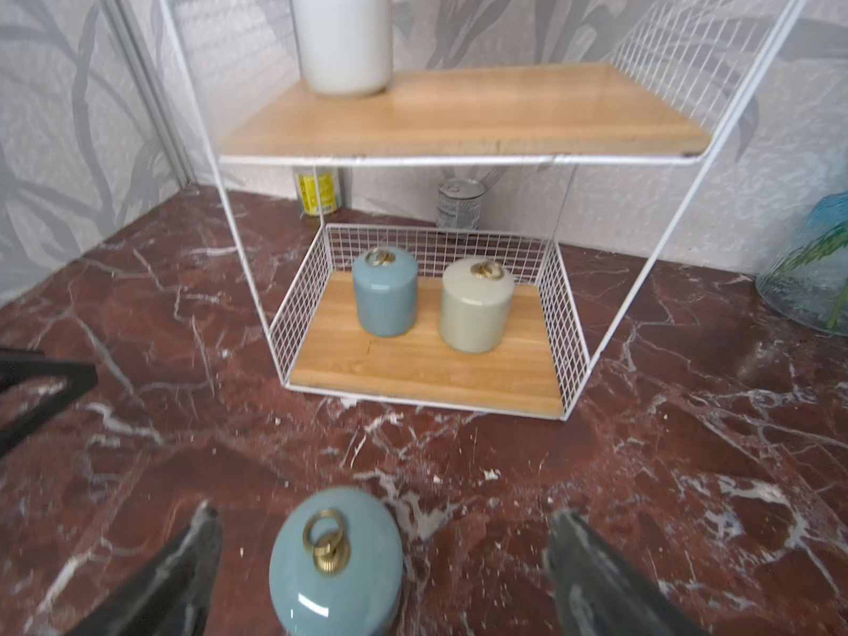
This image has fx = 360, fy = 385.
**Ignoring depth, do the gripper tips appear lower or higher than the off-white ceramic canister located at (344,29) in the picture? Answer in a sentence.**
The gripper tips are lower in the picture.

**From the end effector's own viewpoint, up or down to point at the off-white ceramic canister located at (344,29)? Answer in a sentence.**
To point straight at the off-white ceramic canister located at (344,29), the robot's hand shifts in its camera picture up.

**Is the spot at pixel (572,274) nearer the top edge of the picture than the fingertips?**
Yes.

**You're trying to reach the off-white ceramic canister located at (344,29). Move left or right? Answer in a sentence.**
To line up with the off-white ceramic canister located at (344,29), the gripper must shift left.

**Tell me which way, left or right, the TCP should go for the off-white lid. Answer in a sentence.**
In this image, the off-white lid sits on the gripper's right.

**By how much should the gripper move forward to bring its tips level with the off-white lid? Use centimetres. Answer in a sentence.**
In the gripper's forward direction, the gap from the tips to the off-white lid measures 27.9 centimetres.

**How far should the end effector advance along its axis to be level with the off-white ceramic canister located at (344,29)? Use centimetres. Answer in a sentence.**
Depth-wise, along the approach, the off-white ceramic canister located at (344,29) lies in front of the fingers by 25.8 centimetres.

